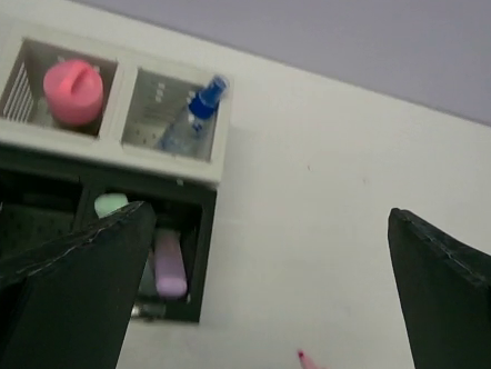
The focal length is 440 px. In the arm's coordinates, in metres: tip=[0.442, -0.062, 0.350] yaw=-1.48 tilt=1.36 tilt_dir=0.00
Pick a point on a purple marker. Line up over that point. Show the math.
Purple marker: pixel (170, 278)
Going straight down, the gripper lands at: (171, 302)
Offset right in the picture ~ -0.002 m
Offset up in the picture ~ 0.018 m
Picture right, in the arm's axes = (cos(yaw), sin(yaw)) = (cos(-1.48), sin(-1.48)) = (0.091, -0.996)
Picture up, in the arm's axes = (-sin(yaw), cos(yaw)) = (0.996, 0.091)
Move = offset right * picture right + offset up * picture up = -0.002 * (0.091, -0.996) + 0.018 * (0.996, 0.091) = (0.018, 0.004) m
Target = tip + move = (0.442, -0.062) + (0.018, 0.004) = (0.460, -0.058) m
Length of the move = sqrt(0.018**2 + 0.004**2) = 0.018 m
Already lined up (within 0.02 m)? 0.018 < 0.02, so yes
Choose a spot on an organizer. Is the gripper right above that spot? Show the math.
Organizer: pixel (148, 89)
Going straight down, the gripper lands at: (171, 302)
Offset right in the picture ~ -0.042 m
Offset up in the picture ~ 0.192 m
Picture right, in the arm's axes = (cos(yaw), sin(yaw)) = (cos(-1.48), sin(-1.48)) = (0.091, -0.996)
Picture up, in the arm's axes = (-sin(yaw), cos(yaw)) = (0.996, 0.091)
Move = offset right * picture right + offset up * picture up = -0.042 * (0.091, -0.996) + 0.192 * (0.996, 0.091) = (0.187, 0.059) m
Target = tip + move = (0.442, -0.062) + (0.187, 0.059) = (0.629, -0.003) m
Length of the move = sqrt(0.187**2 + 0.059**2) = 0.196 m
Lined up (within 0.02 m)? 0.196 >= 0.02, so no
